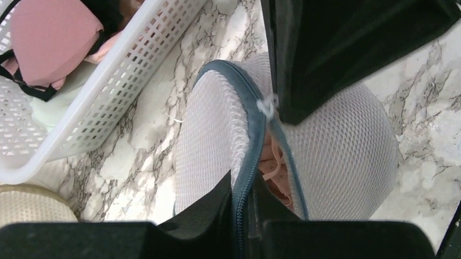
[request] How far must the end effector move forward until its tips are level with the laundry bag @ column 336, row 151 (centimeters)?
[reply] Roughly 2.1 cm
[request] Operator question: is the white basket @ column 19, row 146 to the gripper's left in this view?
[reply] Yes
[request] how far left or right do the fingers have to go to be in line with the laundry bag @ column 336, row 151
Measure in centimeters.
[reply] Right by 5.7 cm
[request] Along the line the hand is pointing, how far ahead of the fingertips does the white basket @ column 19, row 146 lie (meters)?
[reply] Roughly 0.104 m
